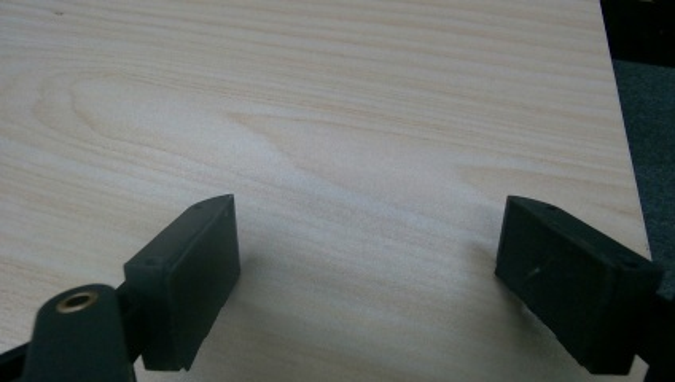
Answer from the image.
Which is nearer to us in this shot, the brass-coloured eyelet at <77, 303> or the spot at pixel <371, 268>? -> The brass-coloured eyelet at <77, 303>
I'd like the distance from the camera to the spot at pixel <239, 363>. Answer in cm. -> 9.2 centimeters
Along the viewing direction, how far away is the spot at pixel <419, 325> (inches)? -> 3.8 inches
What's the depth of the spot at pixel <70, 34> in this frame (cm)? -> 15.8 centimeters
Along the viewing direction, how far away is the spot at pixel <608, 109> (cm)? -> 13.4 centimeters
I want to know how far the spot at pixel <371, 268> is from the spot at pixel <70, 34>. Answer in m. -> 0.173 meters
